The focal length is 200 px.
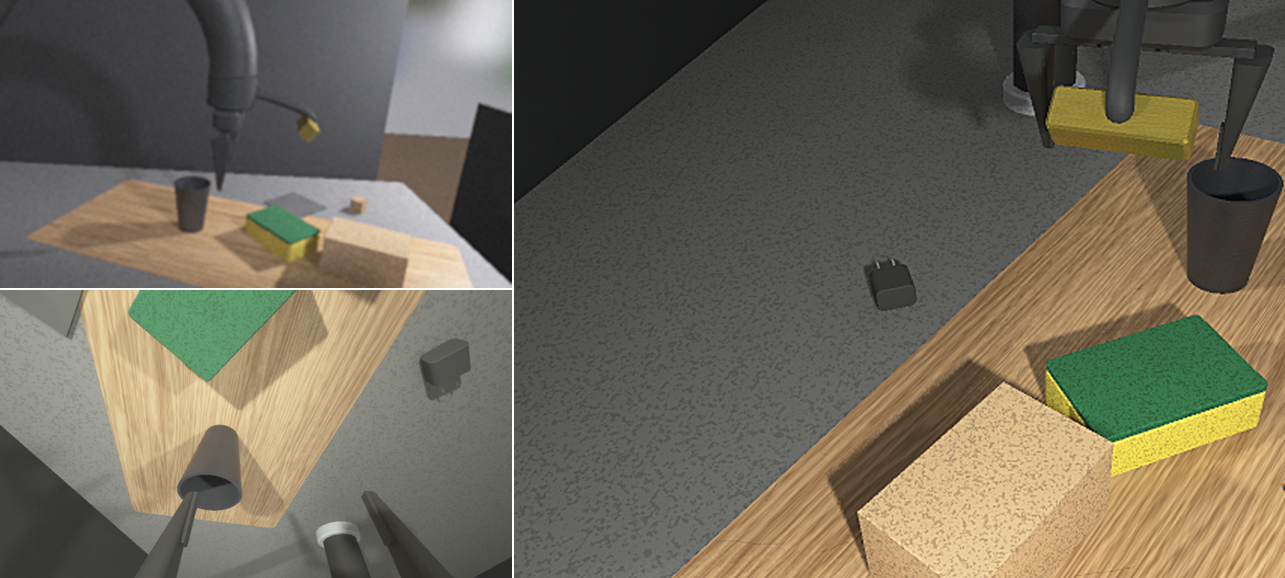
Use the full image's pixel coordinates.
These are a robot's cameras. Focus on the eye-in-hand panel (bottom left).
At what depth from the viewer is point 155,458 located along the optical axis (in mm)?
295

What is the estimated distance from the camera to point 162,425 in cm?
25.6

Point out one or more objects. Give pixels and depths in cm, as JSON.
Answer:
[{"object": "sponge", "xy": [205, 322], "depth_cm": 14.8}, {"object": "plug", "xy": [446, 363], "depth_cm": 18.5}, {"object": "cup", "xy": [214, 462], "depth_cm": 19.4}]

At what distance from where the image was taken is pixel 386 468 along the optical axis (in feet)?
1.007

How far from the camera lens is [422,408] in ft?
0.784

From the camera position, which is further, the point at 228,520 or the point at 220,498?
the point at 228,520

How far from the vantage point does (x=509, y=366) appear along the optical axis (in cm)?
20.7

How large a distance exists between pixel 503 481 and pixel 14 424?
0.725 m

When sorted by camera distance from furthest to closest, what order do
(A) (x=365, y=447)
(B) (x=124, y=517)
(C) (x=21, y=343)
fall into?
(B) (x=124, y=517) → (A) (x=365, y=447) → (C) (x=21, y=343)

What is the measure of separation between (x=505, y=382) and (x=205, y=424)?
1.127ft

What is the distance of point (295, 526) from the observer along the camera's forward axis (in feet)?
1.393

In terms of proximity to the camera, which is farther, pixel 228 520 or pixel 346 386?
pixel 228 520

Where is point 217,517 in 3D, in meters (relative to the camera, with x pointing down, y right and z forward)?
(0.168, -0.078, 0.401)

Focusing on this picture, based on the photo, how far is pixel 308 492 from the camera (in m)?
0.347

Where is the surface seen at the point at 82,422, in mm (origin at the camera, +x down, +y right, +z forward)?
(-15, -220, 253)

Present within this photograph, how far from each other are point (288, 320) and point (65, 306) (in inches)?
7.61

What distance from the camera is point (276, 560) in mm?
548

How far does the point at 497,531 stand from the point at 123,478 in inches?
30.37
